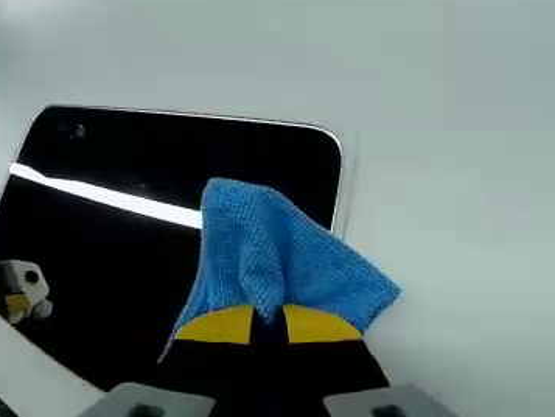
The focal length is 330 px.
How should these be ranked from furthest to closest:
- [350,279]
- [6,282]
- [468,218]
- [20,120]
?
[20,120] > [6,282] > [468,218] > [350,279]

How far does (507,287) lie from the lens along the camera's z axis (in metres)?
0.128

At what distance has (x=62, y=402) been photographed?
13.7 centimetres

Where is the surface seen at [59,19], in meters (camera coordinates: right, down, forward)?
(-0.232, -0.196, 0.249)

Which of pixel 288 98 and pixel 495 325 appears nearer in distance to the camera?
pixel 495 325

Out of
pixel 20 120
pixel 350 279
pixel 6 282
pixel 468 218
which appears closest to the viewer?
pixel 350 279

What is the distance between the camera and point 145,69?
0.646 feet

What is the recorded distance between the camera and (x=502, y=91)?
6.06 inches

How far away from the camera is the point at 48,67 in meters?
0.222

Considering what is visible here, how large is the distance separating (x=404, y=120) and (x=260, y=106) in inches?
3.10

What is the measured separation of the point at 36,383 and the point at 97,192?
0.133 m

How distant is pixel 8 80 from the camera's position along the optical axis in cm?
23.3

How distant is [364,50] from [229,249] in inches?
5.49

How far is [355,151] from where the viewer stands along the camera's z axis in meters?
0.156

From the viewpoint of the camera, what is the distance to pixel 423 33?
0.173m

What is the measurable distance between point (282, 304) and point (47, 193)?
16.7cm

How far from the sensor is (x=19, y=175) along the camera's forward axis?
18.4cm

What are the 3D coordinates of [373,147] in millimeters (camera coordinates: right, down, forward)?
(48, -29, 156)

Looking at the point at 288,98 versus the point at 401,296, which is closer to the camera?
the point at 401,296

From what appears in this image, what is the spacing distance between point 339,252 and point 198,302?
6.1 centimetres

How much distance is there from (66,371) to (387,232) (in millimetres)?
187

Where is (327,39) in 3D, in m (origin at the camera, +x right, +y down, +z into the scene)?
(0.033, -0.103, 0.181)

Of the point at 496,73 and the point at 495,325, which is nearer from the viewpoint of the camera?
the point at 495,325
